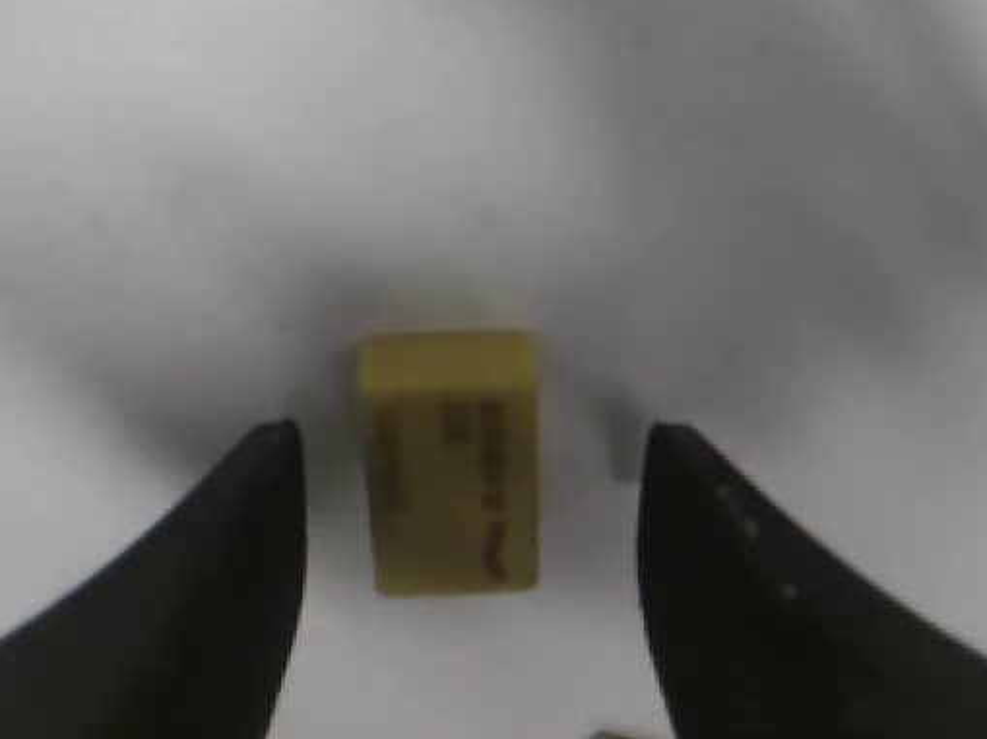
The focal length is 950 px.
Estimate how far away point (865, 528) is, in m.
0.136
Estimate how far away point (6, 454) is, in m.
0.126
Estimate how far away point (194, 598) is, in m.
0.080
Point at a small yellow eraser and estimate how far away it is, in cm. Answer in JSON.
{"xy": [452, 398], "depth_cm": 11.3}
